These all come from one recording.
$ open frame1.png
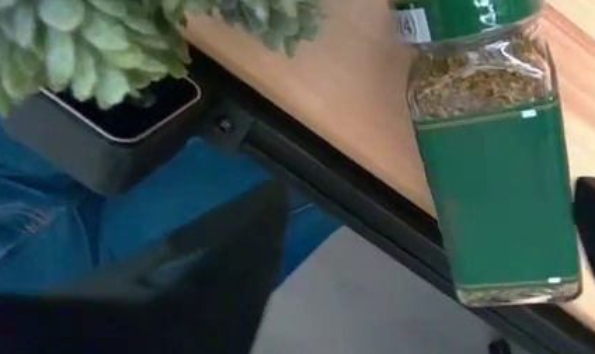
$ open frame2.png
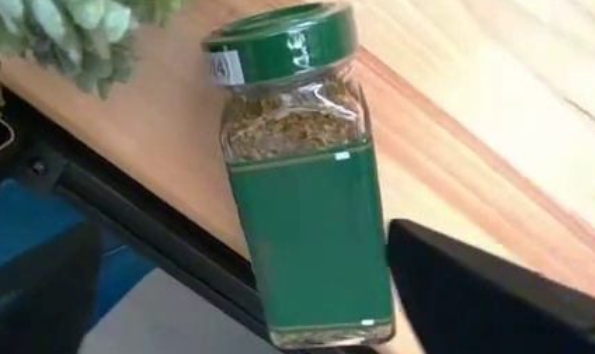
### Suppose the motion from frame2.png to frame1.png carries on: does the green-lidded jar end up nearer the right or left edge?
right

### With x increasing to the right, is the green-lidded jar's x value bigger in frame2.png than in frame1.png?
no

